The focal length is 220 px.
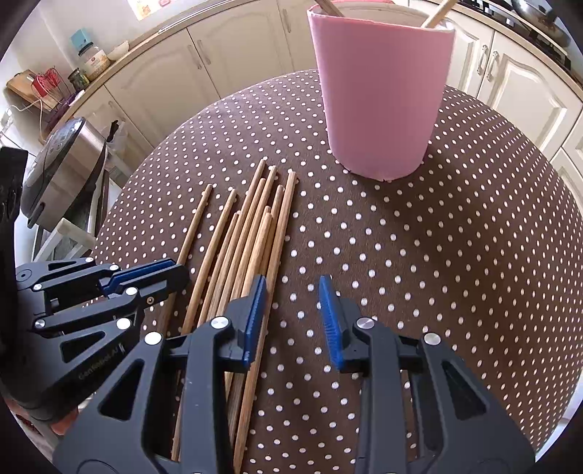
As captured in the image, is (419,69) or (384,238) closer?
(419,69)

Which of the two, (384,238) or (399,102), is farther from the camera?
(384,238)

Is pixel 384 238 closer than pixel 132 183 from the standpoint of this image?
Yes

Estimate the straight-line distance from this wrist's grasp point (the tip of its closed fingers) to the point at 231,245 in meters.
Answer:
0.046

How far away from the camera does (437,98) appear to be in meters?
0.085

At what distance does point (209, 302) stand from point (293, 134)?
0.451ft

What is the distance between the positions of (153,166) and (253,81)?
1009 mm

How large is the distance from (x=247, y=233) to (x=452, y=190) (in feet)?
0.457

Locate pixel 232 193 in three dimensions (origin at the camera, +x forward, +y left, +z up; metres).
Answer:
(0.152, 0.042, 0.022)

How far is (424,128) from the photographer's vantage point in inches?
4.02

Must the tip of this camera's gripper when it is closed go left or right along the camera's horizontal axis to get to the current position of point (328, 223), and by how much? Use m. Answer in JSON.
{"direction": "right", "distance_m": 0.020}

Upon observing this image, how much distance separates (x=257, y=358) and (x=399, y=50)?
0.157m

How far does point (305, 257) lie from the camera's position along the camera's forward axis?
0.125 m

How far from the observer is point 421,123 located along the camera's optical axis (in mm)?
97

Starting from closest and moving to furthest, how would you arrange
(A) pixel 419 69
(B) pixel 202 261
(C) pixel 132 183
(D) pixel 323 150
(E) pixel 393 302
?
(A) pixel 419 69 < (E) pixel 393 302 < (B) pixel 202 261 < (D) pixel 323 150 < (C) pixel 132 183

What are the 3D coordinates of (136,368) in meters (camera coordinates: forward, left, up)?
(0.048, 0.051, -0.047)

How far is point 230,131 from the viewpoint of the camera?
18.8cm

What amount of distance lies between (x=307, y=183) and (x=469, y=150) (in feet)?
0.457

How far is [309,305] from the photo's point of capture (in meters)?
0.113

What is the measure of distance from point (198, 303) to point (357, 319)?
0.095 m

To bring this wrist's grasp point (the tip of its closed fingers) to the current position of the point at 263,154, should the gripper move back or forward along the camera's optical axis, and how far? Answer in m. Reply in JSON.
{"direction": "forward", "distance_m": 0.037}

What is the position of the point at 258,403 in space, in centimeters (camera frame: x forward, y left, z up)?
(9.2, 1.9, -9.6)

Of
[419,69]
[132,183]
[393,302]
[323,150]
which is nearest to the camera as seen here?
[419,69]

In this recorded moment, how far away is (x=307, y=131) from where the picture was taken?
0.554 feet

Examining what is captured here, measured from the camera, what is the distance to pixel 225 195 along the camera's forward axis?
155mm

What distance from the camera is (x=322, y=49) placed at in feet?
0.267

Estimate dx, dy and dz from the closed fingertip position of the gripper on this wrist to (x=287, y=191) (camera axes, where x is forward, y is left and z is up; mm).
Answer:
(13, 5, 58)
